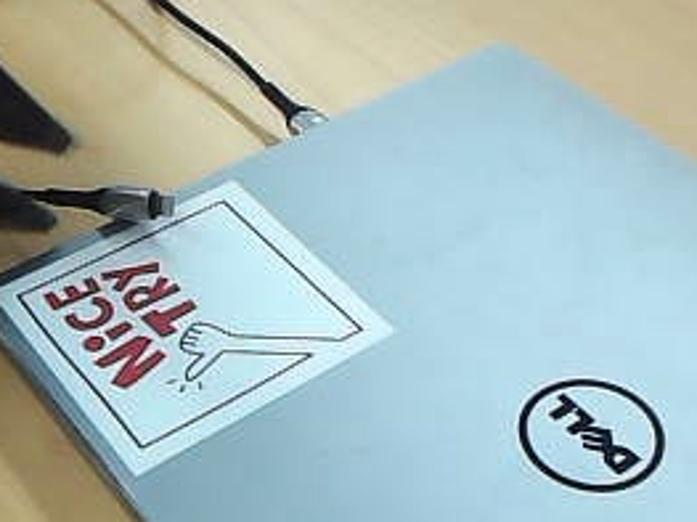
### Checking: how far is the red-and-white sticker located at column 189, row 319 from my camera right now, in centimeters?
36.5 centimeters.

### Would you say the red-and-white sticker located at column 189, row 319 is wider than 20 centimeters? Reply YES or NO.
NO.

